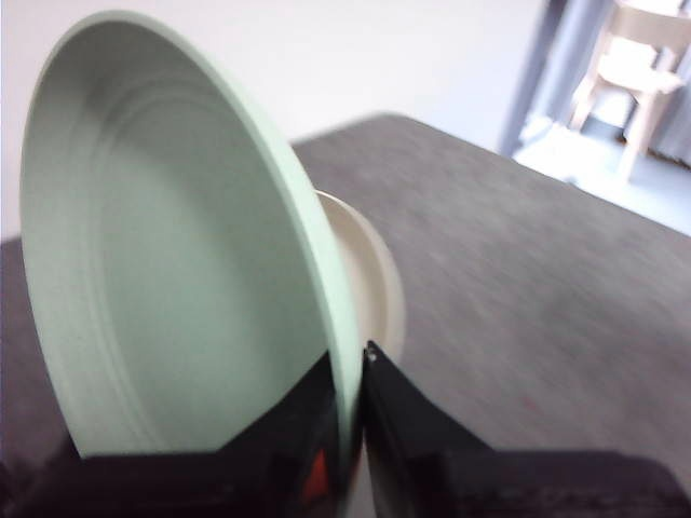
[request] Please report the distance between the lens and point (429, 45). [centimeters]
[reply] 101.0 centimeters
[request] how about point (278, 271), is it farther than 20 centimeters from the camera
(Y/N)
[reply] N
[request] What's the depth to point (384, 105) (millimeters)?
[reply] 1002 millimeters
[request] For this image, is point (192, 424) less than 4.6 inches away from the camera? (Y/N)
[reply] N
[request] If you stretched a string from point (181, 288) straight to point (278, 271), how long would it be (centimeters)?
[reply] 5.4 centimeters
